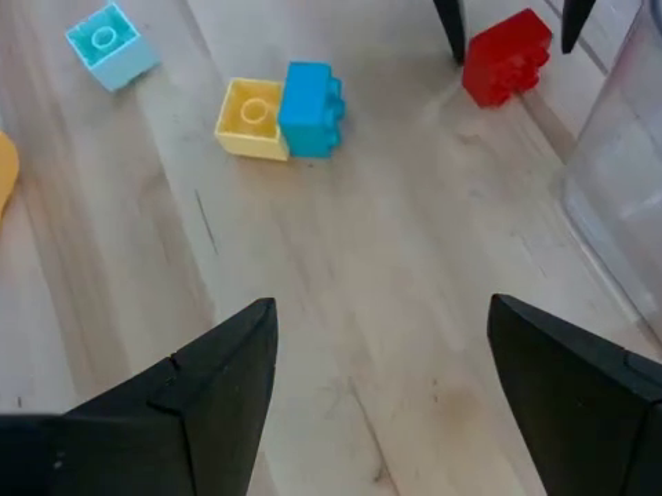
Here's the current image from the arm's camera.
Operator: Which of the small blue block at (112,48) or the yellow block at (247,128) would a wiper moving downward from the image's top border reach sooner?
Robot: the small blue block
Operator: In a left-right mirrored copy of the photo, which side of the yellow block at (247,128) is the small blue block at (112,48) on, right or left?
Robot: right
Operator: If a wiper moved rightward across the whole photo, which would it pass later, the yellow block at (247,128) or the small blue block at (112,48)?
Robot: the yellow block
